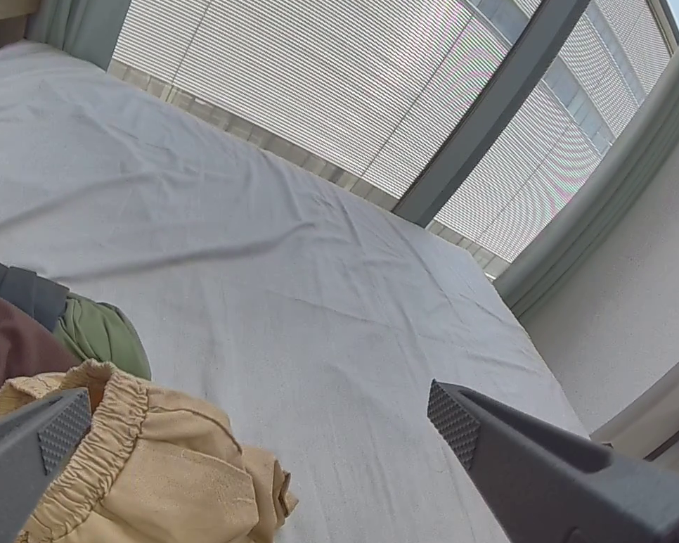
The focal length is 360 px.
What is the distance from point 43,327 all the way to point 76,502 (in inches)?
7.30

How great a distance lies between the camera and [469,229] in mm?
1743

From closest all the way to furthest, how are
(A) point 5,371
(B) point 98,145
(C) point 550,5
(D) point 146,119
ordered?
(A) point 5,371 → (B) point 98,145 → (D) point 146,119 → (C) point 550,5

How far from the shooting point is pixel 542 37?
121.4cm

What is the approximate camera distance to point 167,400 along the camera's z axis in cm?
21.7

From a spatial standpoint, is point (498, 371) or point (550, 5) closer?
point (498, 371)

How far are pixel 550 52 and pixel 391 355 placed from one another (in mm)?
1339

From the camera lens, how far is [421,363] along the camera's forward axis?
2.538 ft

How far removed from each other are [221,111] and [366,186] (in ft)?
2.234

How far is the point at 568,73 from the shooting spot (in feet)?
4.461

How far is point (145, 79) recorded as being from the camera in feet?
3.139

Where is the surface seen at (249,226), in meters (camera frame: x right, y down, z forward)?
(-0.183, -0.091, 0.724)

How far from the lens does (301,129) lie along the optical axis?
126.9 cm

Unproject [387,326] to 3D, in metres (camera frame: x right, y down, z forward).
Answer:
(0.103, 0.115, 0.791)

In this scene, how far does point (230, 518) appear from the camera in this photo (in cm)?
22.0

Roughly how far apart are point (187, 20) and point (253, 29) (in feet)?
0.715

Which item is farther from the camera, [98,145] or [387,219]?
[387,219]

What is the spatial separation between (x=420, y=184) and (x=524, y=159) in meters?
0.509

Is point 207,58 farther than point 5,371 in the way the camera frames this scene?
Yes

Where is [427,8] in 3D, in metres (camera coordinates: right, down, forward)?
(0.363, -0.911, 1.108)

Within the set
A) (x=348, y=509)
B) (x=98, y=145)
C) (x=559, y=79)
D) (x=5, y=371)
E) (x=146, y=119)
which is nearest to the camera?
(x=5, y=371)

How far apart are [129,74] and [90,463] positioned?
119.5cm

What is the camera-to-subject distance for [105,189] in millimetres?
509
